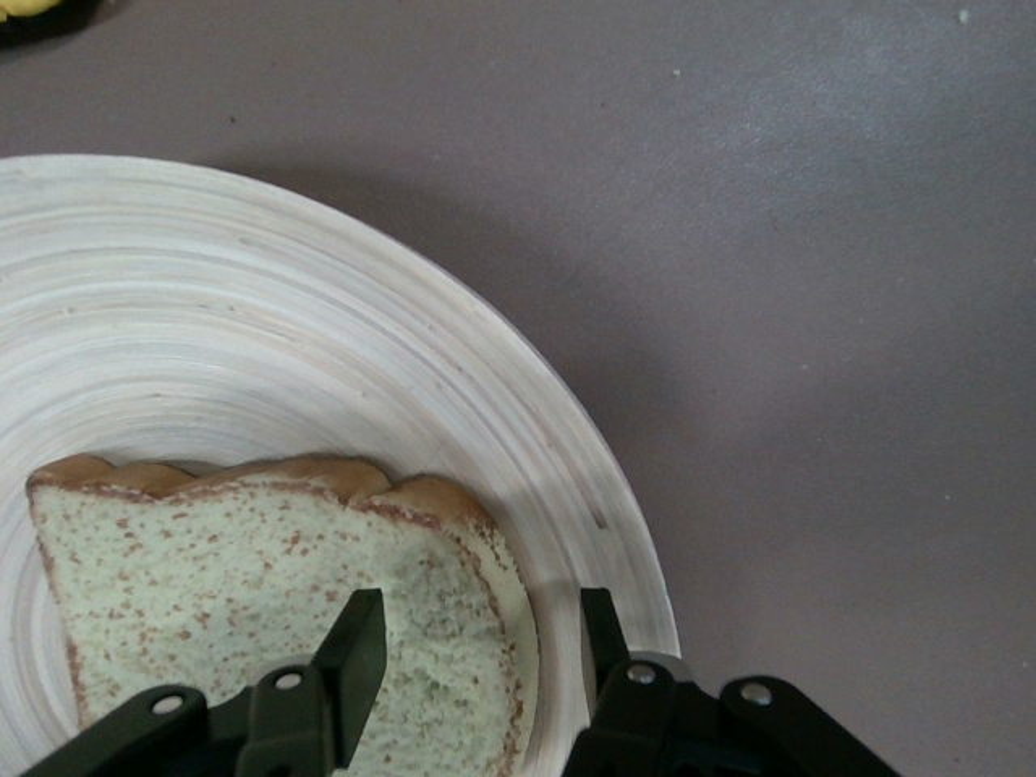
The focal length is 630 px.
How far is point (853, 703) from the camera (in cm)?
20.0
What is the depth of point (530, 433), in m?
0.159
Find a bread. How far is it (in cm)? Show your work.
Position in the image: (229, 614)
Edges: (63, 614), (534, 617)
Span in pixels = √((534 − 63)² + (617 − 614)²) = 471 px
Actual span ≈ 14.0 cm
Distance = focal length × actual span ÷ span in pixels = 630 × 14.0 ÷ 471 = 18.7 cm
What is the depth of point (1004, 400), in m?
0.182
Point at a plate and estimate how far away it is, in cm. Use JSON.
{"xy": [292, 322], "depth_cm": 16.8}
